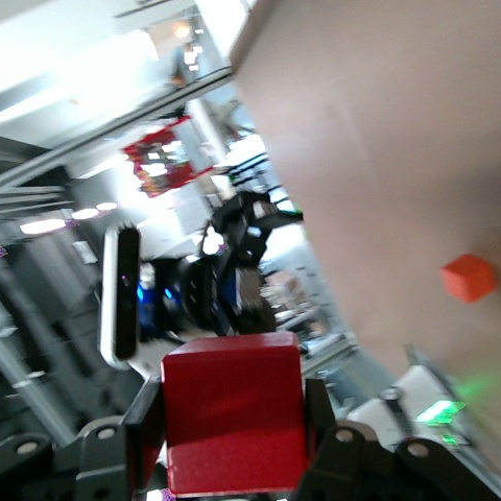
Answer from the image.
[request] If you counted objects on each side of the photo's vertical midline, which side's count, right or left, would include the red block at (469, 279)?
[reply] right
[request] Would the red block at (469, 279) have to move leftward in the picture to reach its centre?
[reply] yes
